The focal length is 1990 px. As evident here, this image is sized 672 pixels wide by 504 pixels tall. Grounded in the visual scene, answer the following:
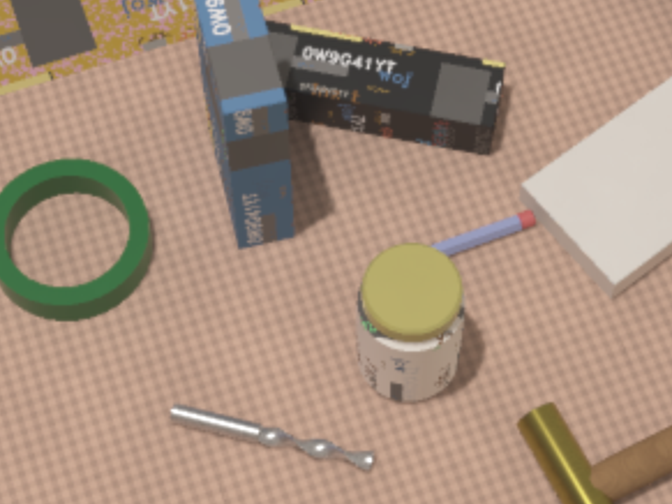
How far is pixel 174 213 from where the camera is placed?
1.25 m

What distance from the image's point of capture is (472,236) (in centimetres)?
123.5

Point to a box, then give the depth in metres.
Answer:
[389,89], 1.248 metres

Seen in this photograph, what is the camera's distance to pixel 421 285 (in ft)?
3.67

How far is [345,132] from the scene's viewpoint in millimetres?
1279

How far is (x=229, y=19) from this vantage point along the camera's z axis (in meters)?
1.12

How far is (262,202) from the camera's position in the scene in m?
1.19

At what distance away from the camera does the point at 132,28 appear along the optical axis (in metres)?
2.03

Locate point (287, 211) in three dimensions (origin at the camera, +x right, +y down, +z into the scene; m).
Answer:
(-0.029, -0.025, 1.212)

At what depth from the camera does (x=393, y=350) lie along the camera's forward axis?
112.6 cm
